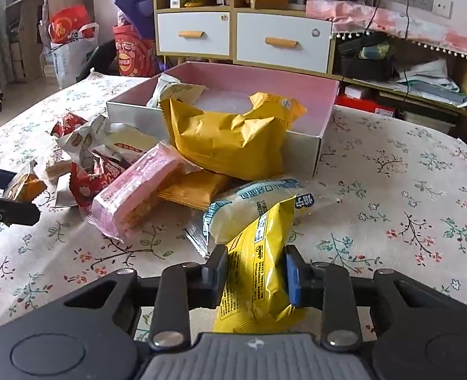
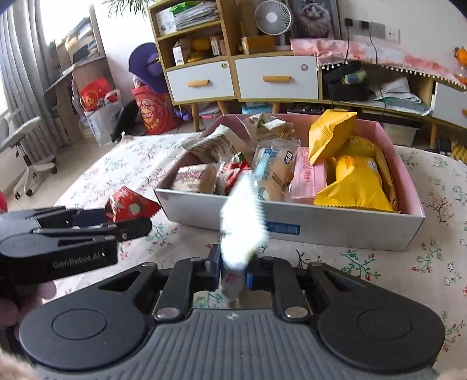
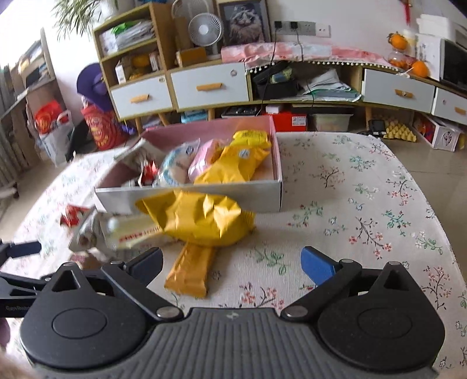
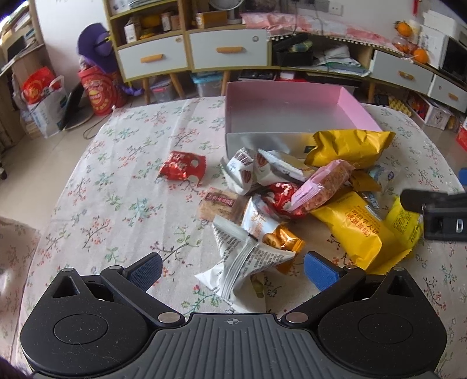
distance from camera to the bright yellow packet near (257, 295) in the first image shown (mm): 115
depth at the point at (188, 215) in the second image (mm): 213
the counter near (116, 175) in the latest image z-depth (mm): 314
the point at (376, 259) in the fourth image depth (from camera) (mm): 167
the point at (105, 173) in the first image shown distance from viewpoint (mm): 235
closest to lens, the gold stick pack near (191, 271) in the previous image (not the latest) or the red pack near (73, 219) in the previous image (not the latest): gold stick pack
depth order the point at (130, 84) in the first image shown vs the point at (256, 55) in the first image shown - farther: point at (256, 55) in the first image shown
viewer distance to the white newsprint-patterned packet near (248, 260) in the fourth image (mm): 168
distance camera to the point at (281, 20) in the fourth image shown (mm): 731
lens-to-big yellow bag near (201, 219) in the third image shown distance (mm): 191
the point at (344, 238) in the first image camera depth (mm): 214
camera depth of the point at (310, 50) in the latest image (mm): 813
